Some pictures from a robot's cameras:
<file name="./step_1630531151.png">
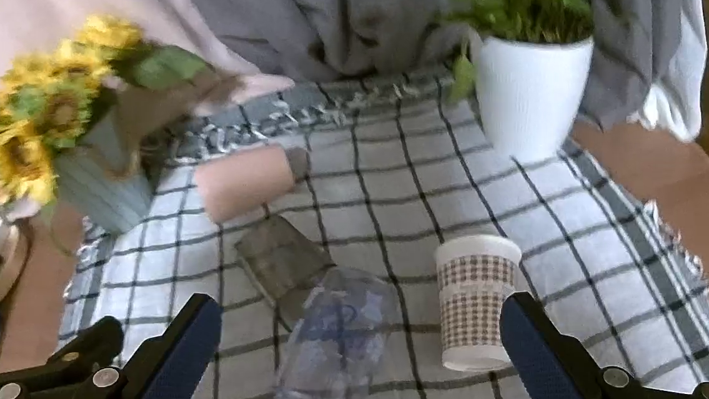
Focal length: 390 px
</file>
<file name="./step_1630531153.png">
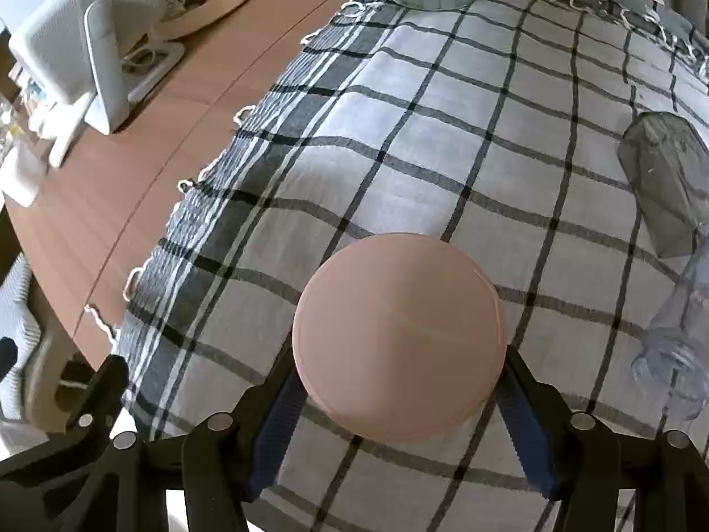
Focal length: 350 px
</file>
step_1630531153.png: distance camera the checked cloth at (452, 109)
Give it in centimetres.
24.2 centimeters
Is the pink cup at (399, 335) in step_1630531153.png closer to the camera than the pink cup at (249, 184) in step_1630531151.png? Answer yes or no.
Yes
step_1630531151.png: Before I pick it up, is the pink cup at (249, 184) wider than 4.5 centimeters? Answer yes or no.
Yes
